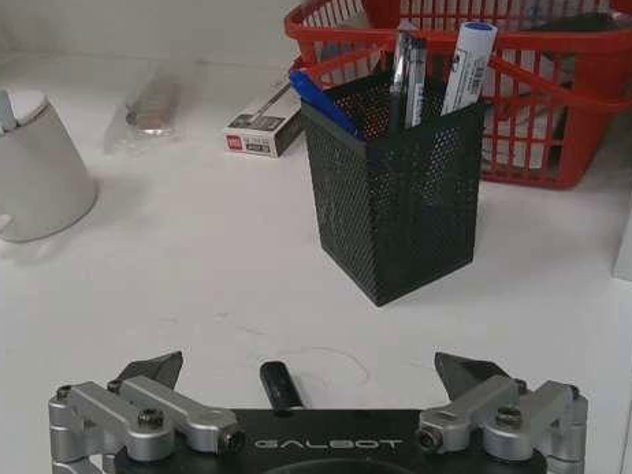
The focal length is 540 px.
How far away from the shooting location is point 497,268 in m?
0.334

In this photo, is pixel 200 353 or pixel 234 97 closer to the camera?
pixel 200 353

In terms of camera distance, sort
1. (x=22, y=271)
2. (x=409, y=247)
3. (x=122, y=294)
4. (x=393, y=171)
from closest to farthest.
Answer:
1. (x=393, y=171)
2. (x=409, y=247)
3. (x=122, y=294)
4. (x=22, y=271)

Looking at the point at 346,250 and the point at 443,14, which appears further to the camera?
the point at 443,14

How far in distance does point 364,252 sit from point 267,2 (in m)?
0.400

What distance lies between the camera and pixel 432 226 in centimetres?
30.5

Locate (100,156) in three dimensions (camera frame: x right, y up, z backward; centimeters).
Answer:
(-21.5, 8.1, -52.2)

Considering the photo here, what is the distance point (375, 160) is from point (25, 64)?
75.3cm

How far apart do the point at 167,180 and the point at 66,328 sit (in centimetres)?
17.3

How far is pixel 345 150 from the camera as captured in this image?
10.80 inches

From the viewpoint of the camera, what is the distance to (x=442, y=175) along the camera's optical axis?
288 millimetres

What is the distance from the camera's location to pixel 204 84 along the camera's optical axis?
0.632 metres

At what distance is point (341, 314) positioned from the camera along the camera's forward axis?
0.319 metres

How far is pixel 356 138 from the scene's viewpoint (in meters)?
0.258

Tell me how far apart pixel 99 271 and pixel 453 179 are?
0.253 meters

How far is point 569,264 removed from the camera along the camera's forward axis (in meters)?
0.329

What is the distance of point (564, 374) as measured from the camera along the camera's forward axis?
0.271 meters

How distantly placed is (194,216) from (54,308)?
0.123m

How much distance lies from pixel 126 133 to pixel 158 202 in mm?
136

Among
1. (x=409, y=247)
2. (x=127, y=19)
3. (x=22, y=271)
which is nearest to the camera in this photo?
(x=409, y=247)

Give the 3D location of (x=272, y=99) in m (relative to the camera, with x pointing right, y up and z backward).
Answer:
(-0.042, 0.134, -0.518)

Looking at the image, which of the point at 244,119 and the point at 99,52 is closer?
the point at 244,119

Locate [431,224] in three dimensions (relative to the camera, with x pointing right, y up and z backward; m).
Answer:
(0.064, 0.007, -0.304)
